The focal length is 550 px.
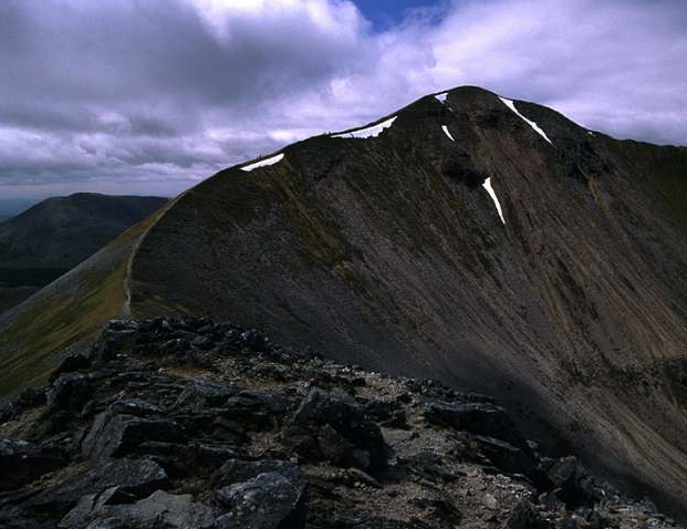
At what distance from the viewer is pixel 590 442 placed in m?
59.1

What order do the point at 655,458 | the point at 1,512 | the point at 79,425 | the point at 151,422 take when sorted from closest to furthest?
the point at 1,512 < the point at 151,422 < the point at 79,425 < the point at 655,458

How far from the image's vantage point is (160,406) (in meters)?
17.8

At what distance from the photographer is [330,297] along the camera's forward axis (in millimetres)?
66176

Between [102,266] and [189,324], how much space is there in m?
43.3

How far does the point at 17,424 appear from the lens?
20.3 metres

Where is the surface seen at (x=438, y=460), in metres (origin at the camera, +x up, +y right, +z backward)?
(-6.85, 3.32, -19.07)

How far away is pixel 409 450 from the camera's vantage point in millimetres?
19640

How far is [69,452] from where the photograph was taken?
51.0 ft

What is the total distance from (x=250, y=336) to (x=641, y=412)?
221 feet

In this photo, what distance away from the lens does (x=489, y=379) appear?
206 feet

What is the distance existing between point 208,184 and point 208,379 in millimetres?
57799

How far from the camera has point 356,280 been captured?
72126 mm

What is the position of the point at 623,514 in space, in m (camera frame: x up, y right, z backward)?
(-8.88, 9.96, -19.28)

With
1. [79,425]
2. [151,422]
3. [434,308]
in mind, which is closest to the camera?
[151,422]

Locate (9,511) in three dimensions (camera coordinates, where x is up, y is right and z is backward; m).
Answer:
(-5.56, -7.50, -12.59)

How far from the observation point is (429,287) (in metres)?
77.1

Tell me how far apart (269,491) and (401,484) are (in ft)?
20.2

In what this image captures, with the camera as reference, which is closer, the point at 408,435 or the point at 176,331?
the point at 408,435

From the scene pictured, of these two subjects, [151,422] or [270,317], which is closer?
[151,422]

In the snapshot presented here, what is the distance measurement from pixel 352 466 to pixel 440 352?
50.7 metres

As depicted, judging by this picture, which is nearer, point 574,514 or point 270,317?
point 574,514

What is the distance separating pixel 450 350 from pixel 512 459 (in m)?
45.7
